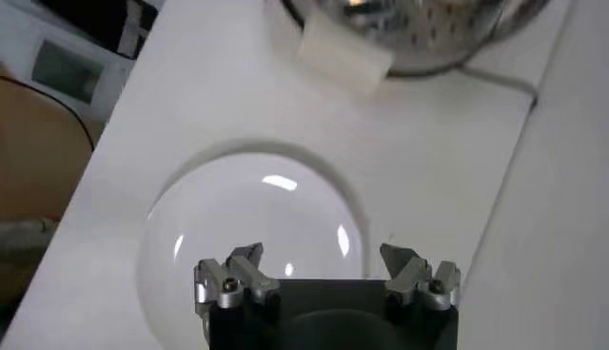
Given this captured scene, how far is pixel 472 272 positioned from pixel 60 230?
618 mm

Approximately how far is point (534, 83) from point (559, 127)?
0.289 feet

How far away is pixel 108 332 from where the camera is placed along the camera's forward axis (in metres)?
0.428

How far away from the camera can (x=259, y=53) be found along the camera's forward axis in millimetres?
460

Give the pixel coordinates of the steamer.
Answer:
(419, 33)

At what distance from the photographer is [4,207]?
3.365 ft

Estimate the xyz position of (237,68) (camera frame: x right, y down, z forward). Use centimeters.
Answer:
(-10.4, -15.9, 45.6)

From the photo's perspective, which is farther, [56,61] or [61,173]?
[61,173]

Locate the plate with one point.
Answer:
(247, 238)

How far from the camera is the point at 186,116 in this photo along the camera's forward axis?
445mm

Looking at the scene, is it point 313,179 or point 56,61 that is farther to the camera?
point 56,61

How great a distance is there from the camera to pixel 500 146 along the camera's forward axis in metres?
0.518

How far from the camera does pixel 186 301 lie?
43.8 cm

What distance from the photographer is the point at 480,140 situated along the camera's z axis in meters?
0.512

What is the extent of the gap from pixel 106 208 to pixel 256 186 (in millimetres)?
208

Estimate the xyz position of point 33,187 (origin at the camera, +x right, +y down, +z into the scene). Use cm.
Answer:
(-92.2, 3.9, 103.8)

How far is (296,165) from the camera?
1.467ft

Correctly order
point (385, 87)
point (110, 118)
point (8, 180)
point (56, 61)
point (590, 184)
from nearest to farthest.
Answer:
1. point (110, 118)
2. point (385, 87)
3. point (590, 184)
4. point (56, 61)
5. point (8, 180)

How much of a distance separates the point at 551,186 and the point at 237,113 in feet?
1.755
